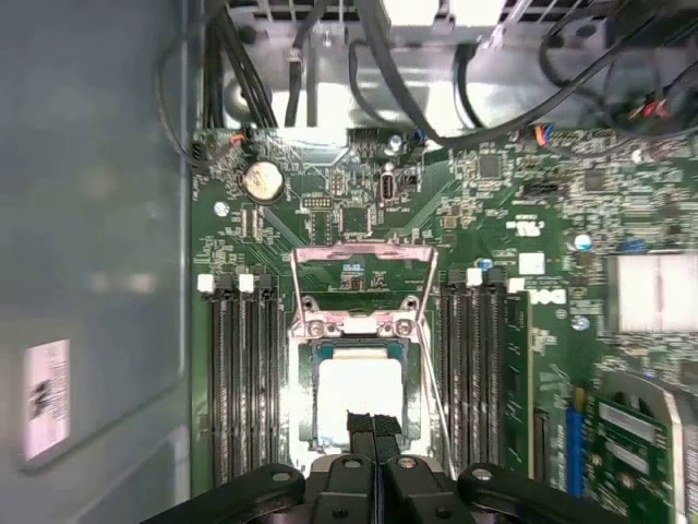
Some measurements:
closer to camera: point (340, 499) or point (408, 214)?
=> point (340, 499)
Find the distance between the cpu at (358, 383) and the camera. (Unit: m) Leave out the unit.
=> 0.226
Taking depth into account, what's the distance between the green motherboard at (490, 230) and the cpu at (358, 383)? (Unit: m) Leave out the unit.
=> 0.110
In this picture, how far from the camera is the green motherboard at (490, 230)? (Unit: m) Leave out the unit.
=> 0.238
Does point (243, 281) or point (107, 63) sit farther from the camera?
=> point (243, 281)
Let me check the distance from point (104, 381) to point (247, 145). (Unit: m) Leave out the unit.
=> 0.134
Which one is more in the foreground, point (514, 331) or point (104, 381)?
=> point (104, 381)
Would you say point (247, 145) sits under 0.4 metres away from the camera? (Y/N)
=> Y
